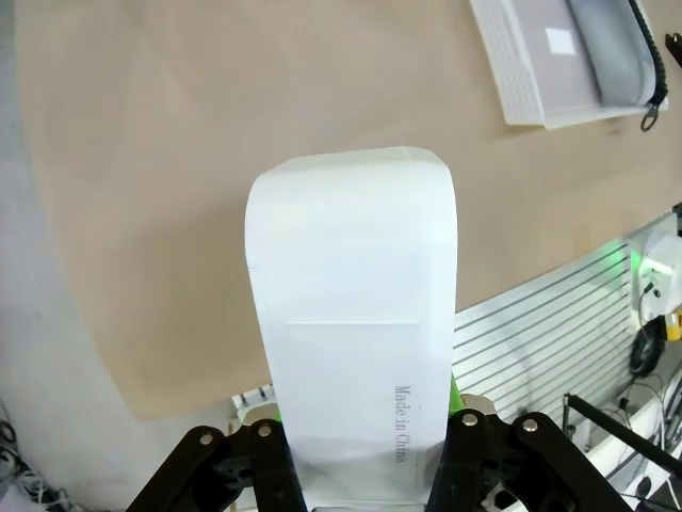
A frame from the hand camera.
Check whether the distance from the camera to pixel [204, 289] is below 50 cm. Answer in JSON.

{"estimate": true}

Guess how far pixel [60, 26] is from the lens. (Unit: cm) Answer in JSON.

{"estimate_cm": 26.4}

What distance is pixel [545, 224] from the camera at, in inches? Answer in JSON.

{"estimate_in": 17.3}

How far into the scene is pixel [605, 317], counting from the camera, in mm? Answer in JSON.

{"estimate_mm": 707}

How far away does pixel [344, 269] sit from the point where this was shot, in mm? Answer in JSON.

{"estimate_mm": 84}

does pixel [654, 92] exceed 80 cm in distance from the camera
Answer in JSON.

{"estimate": false}

